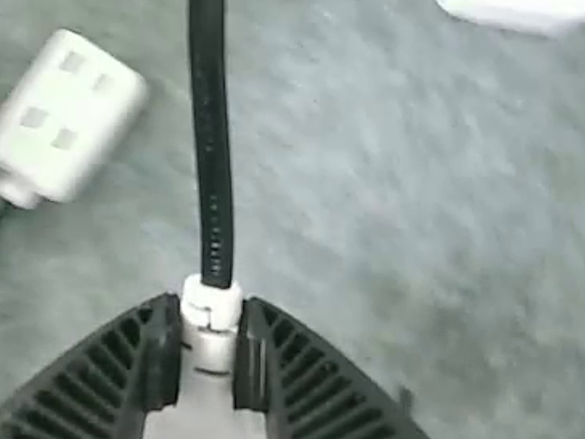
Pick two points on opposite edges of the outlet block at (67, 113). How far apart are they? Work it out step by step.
Actual span ~ 5.8 cm
Edges: (7, 199), (110, 53)
Span in the image = sqrt((110 - 7)**2 + (199 - 53)**2) = 179 px
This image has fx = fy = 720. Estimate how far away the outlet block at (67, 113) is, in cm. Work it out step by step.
Depth = focal length * actual span / span in the image = 720 * 5.8 / 179 = 23.3 cm
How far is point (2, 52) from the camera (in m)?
0.25
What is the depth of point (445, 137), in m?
0.26
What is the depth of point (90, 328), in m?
0.24
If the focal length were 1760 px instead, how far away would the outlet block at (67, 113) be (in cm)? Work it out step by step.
Depth = focal length * actual span / span in the image = 1760 * 5.8 / 179 = 57.0 cm
